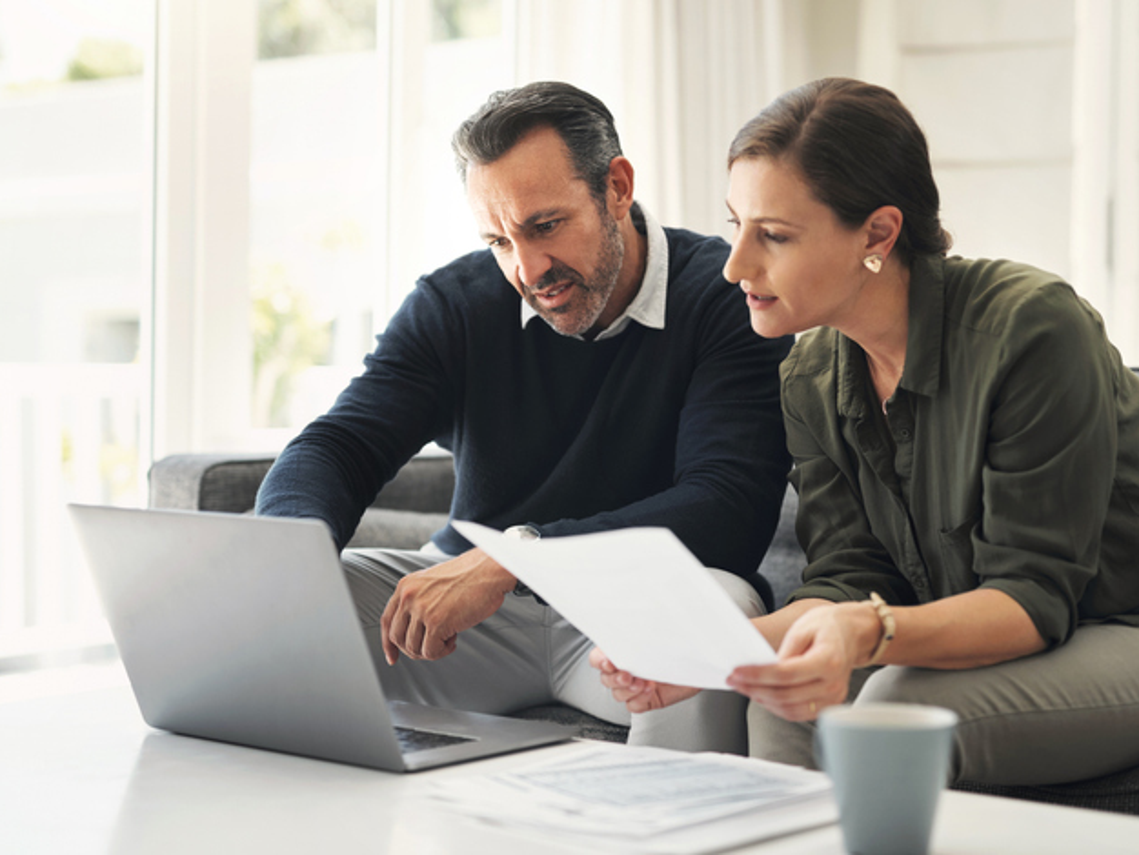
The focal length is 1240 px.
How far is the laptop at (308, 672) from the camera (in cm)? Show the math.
Edge pixels: (119, 650), (576, 730)
Real size ≈ 35.8 cm
Apparent size = √((576 − 119)² + (730 − 650)²) = 464 px
Distance = focal length × real size / apparent size = 1240 × 35.8 / 464 = 95.7 cm
